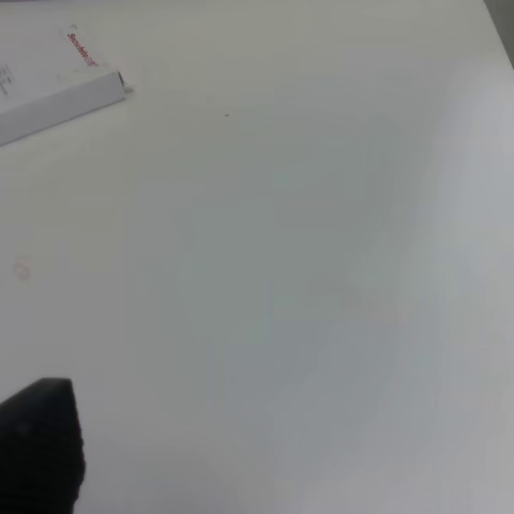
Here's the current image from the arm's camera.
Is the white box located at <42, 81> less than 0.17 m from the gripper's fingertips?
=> No
